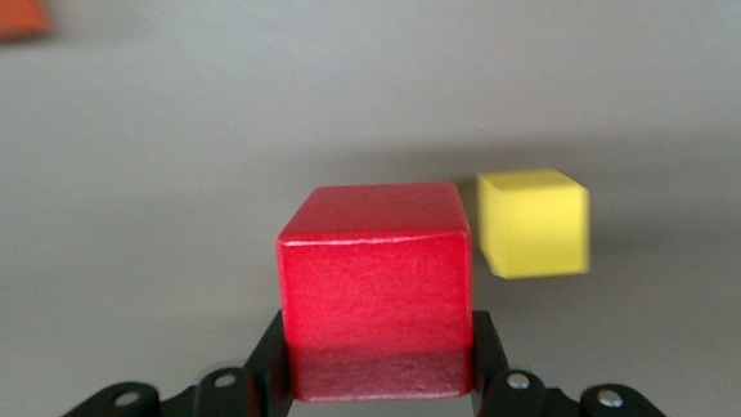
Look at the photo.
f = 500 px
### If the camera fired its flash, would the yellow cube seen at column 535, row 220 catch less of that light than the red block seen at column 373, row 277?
yes

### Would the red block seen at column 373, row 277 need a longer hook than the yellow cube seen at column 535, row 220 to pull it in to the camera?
no

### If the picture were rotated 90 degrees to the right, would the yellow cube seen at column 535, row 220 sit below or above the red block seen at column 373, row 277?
below

